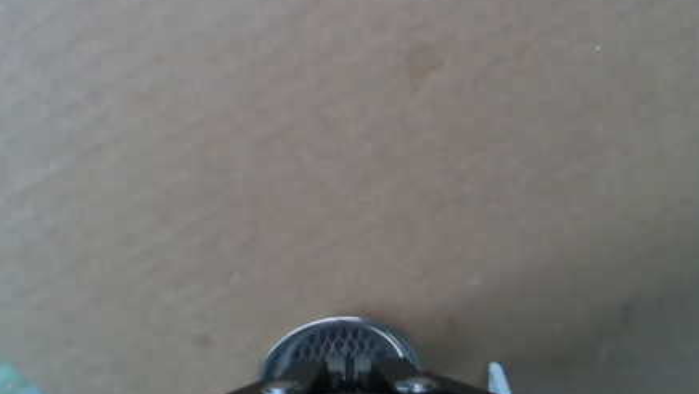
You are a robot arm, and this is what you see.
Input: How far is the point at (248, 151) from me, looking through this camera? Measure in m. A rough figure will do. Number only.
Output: 0.24
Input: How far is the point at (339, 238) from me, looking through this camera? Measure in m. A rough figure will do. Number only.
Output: 0.26
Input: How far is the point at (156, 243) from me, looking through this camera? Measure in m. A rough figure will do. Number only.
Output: 0.25
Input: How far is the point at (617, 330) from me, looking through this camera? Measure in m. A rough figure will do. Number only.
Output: 0.29
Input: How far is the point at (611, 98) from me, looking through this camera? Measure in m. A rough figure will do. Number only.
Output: 0.24
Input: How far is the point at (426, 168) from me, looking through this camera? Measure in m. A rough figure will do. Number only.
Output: 0.25
